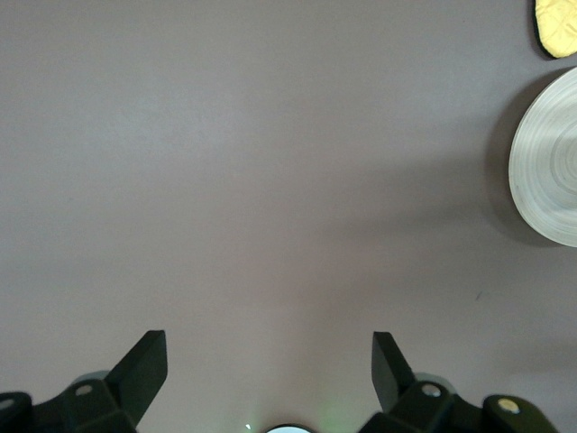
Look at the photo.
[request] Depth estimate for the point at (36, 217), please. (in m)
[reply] approx. 0.613m
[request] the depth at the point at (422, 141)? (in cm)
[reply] approx. 58.7cm
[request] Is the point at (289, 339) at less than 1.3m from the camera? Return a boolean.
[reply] true
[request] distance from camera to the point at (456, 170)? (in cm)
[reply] approx. 59.8cm
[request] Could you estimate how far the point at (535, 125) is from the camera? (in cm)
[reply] approx. 56.2cm
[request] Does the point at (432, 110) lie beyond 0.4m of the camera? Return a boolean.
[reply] true
